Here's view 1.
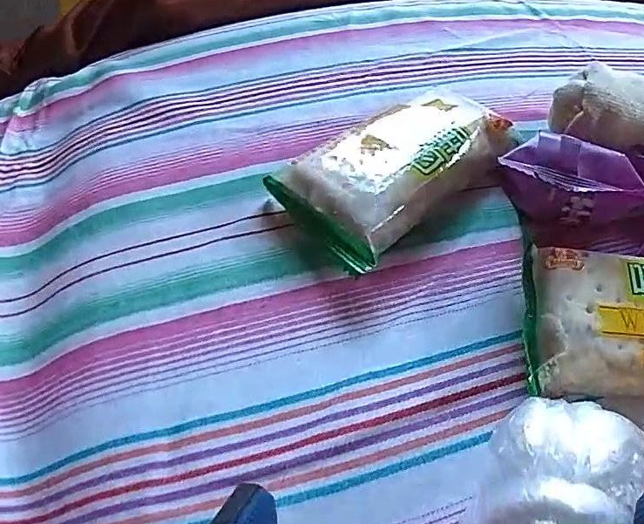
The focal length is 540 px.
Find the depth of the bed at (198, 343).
6.9 inches.
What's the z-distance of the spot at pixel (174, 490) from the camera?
5.7 inches.
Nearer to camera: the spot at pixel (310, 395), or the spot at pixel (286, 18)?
The spot at pixel (310, 395).
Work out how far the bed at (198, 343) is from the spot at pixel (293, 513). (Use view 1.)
2.6 inches.
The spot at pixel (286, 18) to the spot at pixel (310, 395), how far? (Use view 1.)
10.2 inches.
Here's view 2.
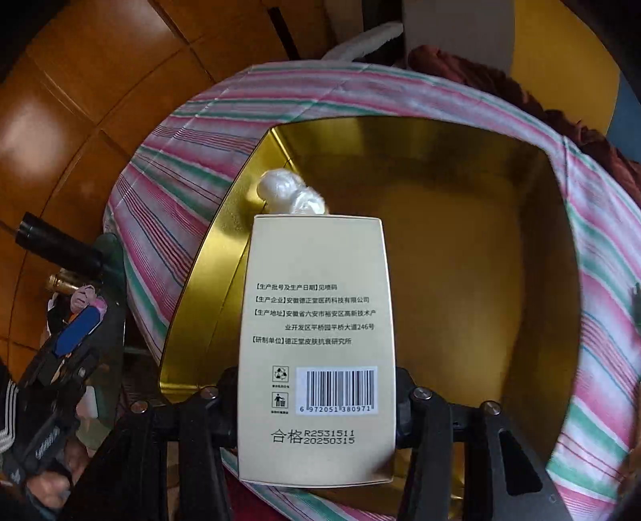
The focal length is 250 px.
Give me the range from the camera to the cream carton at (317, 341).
3.1 inches.
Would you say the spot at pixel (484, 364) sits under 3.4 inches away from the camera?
No.
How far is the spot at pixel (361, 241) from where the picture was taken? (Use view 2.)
3.5 inches.
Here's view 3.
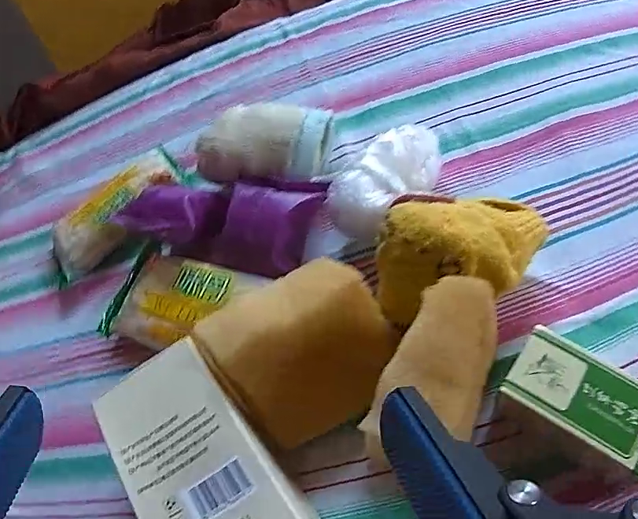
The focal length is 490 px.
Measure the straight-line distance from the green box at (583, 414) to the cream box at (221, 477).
5.1 inches.
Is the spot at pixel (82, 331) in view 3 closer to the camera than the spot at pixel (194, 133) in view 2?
Yes.
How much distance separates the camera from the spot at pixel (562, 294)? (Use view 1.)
6.3 inches.
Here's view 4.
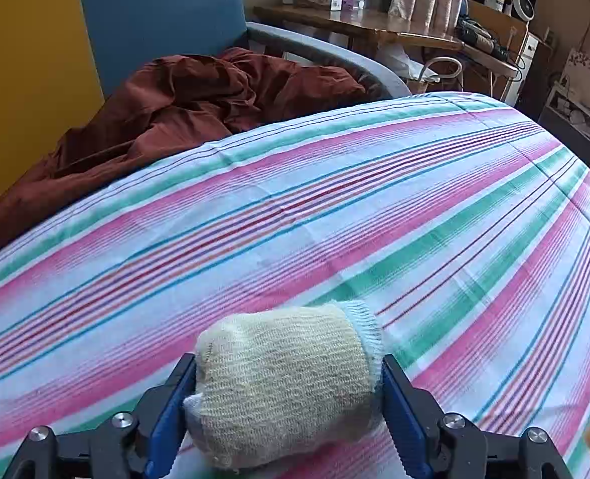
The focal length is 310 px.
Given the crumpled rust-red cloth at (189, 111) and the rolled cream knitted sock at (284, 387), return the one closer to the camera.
The rolled cream knitted sock.
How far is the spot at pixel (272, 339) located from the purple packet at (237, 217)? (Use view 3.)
3.6 inches.
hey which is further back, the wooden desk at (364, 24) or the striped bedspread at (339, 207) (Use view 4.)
The wooden desk.
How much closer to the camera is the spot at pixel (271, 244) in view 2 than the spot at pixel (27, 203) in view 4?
3.7 inches.
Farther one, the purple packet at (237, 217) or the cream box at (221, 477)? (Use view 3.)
The purple packet.
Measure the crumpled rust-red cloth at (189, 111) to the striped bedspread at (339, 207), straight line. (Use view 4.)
10.0 inches.
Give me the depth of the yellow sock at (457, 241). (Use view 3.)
6.9 inches.
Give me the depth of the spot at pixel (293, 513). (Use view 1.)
5.4 inches.
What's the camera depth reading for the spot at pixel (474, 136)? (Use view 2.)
5.8 inches.
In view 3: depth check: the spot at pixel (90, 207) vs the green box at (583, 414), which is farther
The spot at pixel (90, 207).
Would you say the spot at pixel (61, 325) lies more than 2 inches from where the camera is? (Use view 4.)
Yes.
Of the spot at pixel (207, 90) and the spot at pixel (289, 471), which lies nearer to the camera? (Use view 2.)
The spot at pixel (289, 471).
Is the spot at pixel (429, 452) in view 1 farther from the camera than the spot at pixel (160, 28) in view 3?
No.
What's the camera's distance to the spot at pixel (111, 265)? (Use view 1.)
7.9 inches.
